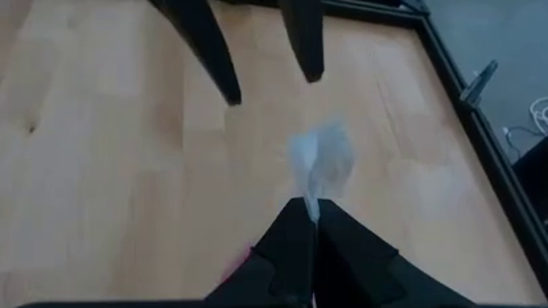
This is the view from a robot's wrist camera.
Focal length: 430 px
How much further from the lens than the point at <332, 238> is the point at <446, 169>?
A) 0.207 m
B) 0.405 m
B
